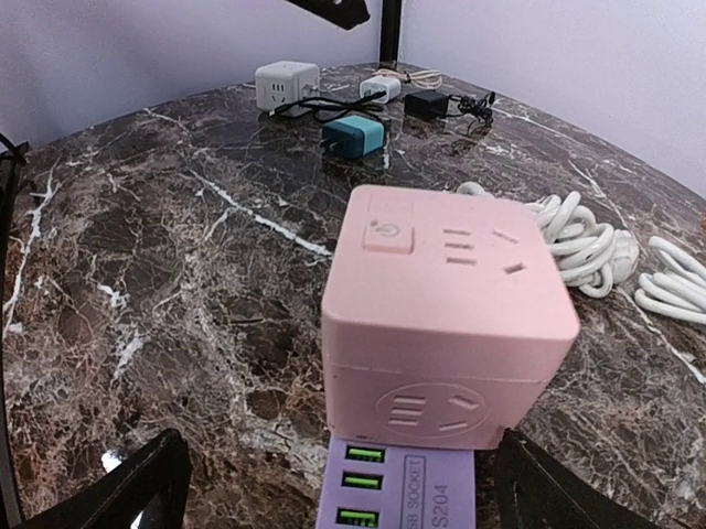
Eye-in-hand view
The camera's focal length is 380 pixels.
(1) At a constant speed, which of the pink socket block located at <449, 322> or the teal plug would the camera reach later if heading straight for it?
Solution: The teal plug
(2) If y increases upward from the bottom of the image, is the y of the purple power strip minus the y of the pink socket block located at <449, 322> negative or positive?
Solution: Negative
